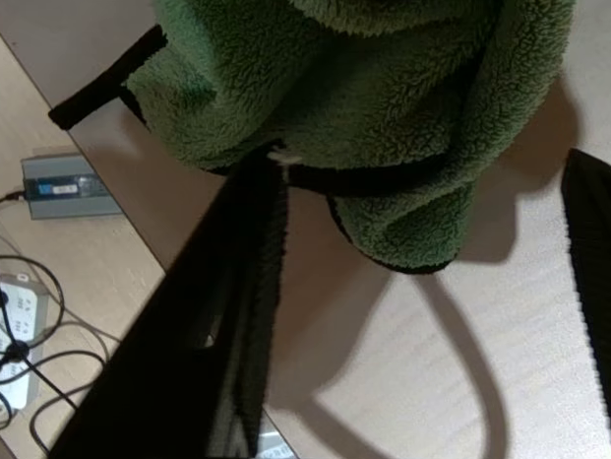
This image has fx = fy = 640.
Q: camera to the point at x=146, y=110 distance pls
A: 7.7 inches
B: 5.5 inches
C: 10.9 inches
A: A: 7.7 inches
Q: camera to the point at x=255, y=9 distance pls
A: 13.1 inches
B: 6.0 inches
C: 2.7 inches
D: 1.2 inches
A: B: 6.0 inches
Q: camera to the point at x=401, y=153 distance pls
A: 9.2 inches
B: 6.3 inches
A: B: 6.3 inches
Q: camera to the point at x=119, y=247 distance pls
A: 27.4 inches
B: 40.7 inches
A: B: 40.7 inches
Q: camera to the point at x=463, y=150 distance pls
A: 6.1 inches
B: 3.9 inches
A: A: 6.1 inches
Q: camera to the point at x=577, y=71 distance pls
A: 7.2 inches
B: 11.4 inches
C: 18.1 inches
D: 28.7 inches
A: A: 7.2 inches
